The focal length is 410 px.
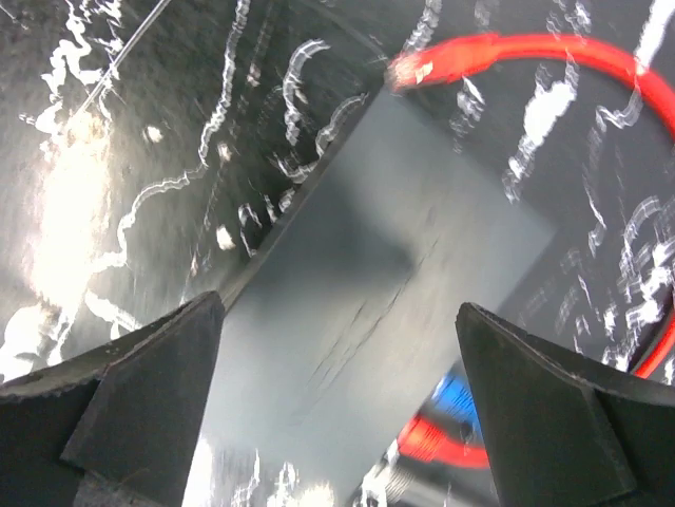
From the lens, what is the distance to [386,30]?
0.541ft

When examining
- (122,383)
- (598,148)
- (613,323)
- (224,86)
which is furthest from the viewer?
(613,323)

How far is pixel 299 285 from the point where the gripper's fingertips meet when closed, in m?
0.044

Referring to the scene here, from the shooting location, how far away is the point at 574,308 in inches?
8.83

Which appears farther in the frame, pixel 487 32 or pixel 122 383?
pixel 487 32

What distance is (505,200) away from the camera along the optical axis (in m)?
0.197

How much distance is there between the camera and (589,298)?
0.224 m

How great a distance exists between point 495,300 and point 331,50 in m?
0.142

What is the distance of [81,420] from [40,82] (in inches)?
5.32

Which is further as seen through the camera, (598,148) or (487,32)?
(598,148)

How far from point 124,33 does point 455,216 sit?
0.153 m

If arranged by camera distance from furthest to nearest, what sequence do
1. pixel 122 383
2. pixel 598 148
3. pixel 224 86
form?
pixel 598 148
pixel 224 86
pixel 122 383

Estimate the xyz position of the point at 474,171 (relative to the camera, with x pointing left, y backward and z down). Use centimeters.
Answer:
(-6.1, -19.0, -4.0)

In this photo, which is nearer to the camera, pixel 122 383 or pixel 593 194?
pixel 122 383

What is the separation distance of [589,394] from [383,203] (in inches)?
5.02

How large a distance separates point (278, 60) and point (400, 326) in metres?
0.132

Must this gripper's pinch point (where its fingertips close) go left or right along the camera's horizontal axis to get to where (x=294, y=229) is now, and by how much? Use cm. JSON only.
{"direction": "left", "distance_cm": 1.9}

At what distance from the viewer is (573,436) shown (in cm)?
7.5

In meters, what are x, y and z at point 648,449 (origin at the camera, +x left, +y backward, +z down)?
(-0.042, -0.056, 0.026)

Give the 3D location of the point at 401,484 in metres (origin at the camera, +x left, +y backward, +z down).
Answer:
(-0.034, -0.237, 0.131)

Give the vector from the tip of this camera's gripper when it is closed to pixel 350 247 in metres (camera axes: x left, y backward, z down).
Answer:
(-0.006, -0.040, -0.024)

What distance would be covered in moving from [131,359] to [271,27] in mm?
130

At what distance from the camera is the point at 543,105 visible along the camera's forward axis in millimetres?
187

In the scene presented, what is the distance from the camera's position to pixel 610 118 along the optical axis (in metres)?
0.195

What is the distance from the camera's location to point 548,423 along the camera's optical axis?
0.084m

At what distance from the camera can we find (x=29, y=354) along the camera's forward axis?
0.175 metres

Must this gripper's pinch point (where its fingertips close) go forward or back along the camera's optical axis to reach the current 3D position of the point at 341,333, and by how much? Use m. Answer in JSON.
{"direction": "forward", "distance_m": 0.051}
